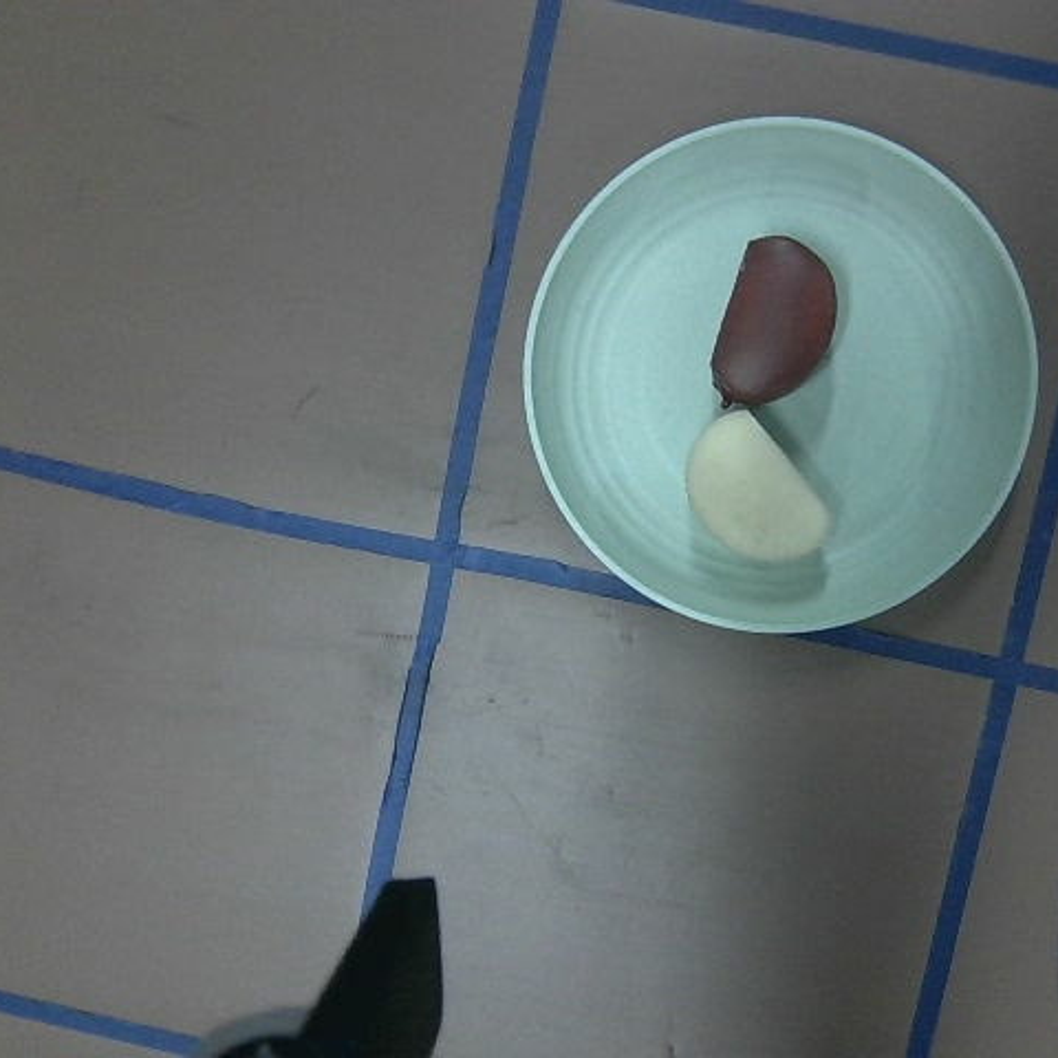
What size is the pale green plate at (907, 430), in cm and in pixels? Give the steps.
Real span: about 20.1 cm
Opposite edges: (781, 117), (781, 631)
Span in the image = 631 - 117 = 514 px
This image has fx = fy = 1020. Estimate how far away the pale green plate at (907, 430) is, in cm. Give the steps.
Depth = focal length * real span / span in the image = 1020 * 20.1 / 514 = 39.9 cm
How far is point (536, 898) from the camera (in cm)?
44.2
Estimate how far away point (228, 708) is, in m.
0.443
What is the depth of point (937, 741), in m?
0.432
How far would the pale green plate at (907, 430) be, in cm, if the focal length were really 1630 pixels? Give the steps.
Depth = focal length * real span / span in the image = 1630 * 20.1 / 514 = 63.7 cm
